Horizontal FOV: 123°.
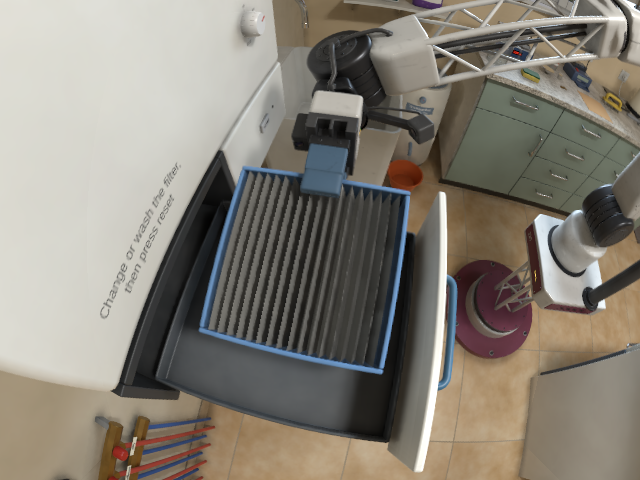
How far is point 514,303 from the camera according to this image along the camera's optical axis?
4.154 feet

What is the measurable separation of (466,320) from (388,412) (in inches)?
49.84

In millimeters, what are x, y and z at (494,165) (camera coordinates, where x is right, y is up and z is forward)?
(1018, 434, 1490)

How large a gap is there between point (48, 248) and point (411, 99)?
1.648 metres

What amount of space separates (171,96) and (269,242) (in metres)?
0.171

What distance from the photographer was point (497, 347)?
1.270 metres

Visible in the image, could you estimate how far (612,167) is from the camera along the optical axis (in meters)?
1.141

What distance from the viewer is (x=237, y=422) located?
1171 mm

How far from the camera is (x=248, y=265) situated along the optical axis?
294mm

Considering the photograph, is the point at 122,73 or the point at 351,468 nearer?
the point at 122,73

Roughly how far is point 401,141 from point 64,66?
1.797 meters

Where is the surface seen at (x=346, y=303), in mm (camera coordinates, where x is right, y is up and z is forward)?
(27, -64, 296)

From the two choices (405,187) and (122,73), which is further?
(405,187)

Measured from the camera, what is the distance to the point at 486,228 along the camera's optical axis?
1.669 m

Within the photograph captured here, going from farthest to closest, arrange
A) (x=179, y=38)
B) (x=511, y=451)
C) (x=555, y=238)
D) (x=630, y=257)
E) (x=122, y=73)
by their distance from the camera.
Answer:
1. (x=630, y=257)
2. (x=511, y=451)
3. (x=555, y=238)
4. (x=179, y=38)
5. (x=122, y=73)

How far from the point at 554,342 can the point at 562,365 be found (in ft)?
0.509

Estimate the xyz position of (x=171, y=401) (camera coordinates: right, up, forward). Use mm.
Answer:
(-541, -588, 878)

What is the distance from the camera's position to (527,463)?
93.0 cm

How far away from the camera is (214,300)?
285mm

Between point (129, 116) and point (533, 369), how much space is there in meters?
1.870

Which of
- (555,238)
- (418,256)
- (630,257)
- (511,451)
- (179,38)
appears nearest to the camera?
(179,38)

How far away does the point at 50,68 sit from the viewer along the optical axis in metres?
0.100

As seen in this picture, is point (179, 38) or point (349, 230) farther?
point (349, 230)
